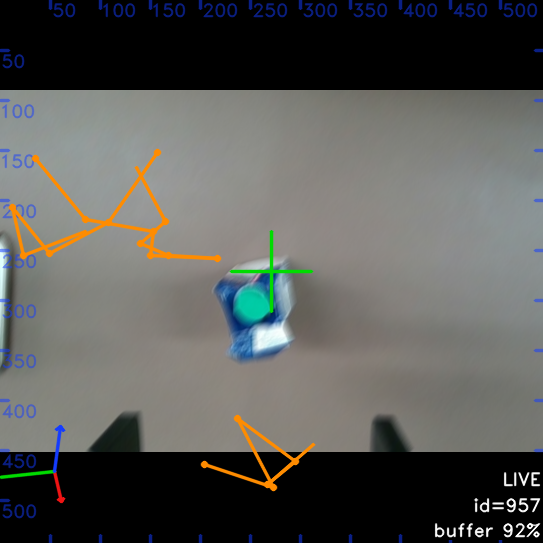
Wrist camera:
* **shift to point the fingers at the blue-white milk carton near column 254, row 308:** 1.7 cm to the left, 1.3 cm up.
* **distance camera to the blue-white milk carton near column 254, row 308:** 36.8 cm.
